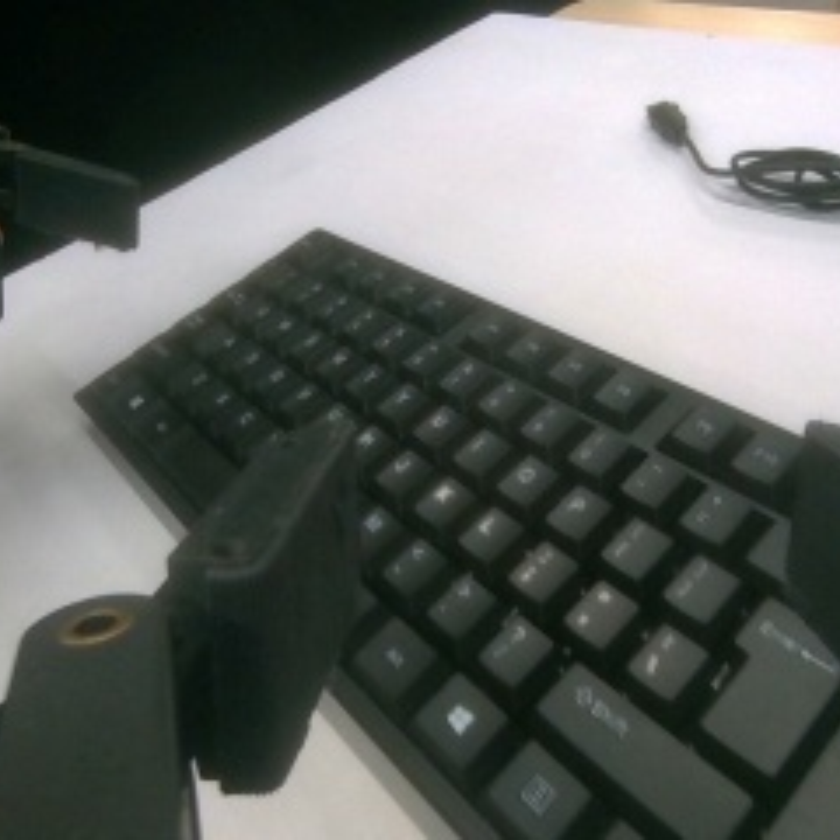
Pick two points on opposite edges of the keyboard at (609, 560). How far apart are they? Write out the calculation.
Real size: about 12.7 cm
Edges: (389, 758), (765, 422)
Apparent size = sqrt((765 - 389)^2 + (758 - 422)^2) = 504 px
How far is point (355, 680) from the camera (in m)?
0.182
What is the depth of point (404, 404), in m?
0.243
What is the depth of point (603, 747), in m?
0.155
